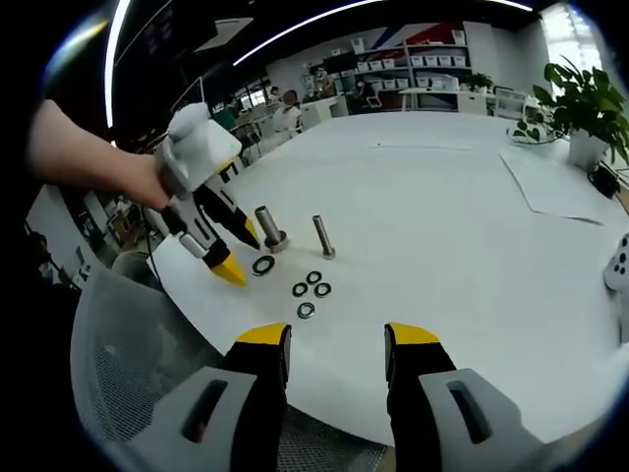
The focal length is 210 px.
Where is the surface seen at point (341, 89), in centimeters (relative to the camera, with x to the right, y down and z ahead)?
(26.5, -286.6, 339.4)

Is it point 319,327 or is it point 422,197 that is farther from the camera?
point 422,197

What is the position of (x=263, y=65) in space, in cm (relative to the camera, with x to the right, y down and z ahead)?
(-176.2, -463.3, 407.2)

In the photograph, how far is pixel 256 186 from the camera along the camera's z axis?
0.534 meters

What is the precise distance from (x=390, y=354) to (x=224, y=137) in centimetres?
21.3

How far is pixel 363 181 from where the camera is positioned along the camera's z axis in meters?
0.390

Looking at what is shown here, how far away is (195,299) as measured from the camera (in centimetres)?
26.2

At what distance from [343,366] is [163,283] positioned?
38.9 cm

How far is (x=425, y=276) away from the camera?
0.200 metres

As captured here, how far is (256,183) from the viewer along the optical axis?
0.554m

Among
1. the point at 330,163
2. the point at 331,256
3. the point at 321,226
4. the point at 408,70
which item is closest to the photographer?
the point at 321,226

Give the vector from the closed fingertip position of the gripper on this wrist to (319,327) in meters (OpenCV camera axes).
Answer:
(-0.019, 0.037, 0.062)

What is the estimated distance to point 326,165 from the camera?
502 mm

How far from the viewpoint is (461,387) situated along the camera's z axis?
45 mm

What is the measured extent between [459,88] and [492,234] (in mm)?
3273

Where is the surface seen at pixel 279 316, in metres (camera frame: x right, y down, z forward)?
(-0.053, 0.090, 0.211)

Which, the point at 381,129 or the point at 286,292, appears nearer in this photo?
the point at 286,292

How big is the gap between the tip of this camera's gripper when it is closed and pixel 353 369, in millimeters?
64

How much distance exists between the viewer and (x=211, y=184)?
0.220m

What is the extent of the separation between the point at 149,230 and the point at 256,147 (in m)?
2.367

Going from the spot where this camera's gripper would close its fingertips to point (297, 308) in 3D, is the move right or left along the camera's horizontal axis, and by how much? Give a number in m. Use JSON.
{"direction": "left", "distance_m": 0.045}

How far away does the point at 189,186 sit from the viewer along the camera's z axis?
0.157 meters

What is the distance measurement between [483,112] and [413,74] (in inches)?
108.68

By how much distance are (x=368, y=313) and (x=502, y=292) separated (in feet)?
0.481

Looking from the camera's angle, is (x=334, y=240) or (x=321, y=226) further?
(x=334, y=240)

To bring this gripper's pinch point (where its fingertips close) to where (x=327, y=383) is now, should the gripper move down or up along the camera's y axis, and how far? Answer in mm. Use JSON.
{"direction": "down", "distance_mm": 72}

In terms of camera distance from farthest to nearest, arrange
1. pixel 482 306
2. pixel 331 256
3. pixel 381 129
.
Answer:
pixel 381 129
pixel 331 256
pixel 482 306
